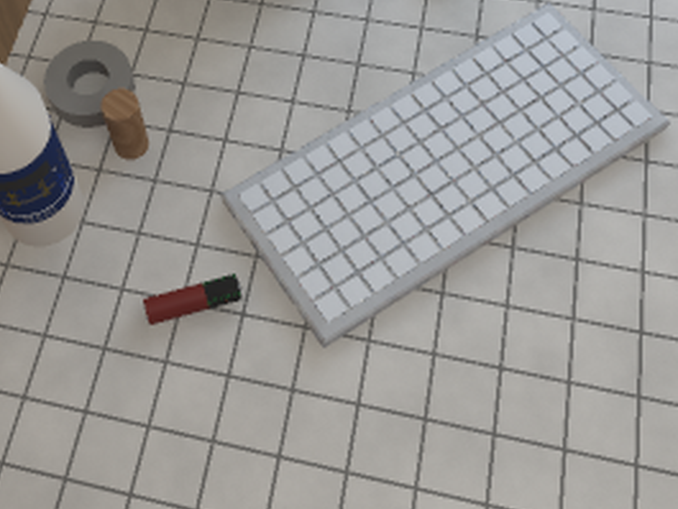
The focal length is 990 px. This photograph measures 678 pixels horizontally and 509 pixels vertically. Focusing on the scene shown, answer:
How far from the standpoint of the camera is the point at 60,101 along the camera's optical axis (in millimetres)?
723

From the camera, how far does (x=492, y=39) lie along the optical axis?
30.02 inches

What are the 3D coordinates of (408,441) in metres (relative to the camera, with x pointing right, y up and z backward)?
(0.042, -0.116, -0.660)

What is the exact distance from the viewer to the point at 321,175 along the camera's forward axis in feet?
2.33

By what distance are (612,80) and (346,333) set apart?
0.901 ft

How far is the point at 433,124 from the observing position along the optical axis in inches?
28.70

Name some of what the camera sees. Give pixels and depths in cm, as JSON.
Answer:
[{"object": "bottle", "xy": [3, 131], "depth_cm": 56.1}, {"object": "battery", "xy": [193, 300], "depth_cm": 67.0}]

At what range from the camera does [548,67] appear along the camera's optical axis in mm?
751

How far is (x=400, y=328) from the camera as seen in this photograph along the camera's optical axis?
2.256 feet

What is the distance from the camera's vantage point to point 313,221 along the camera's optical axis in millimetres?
696

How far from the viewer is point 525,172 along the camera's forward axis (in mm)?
717

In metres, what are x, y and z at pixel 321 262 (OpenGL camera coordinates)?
(-0.012, -0.005, -0.688)
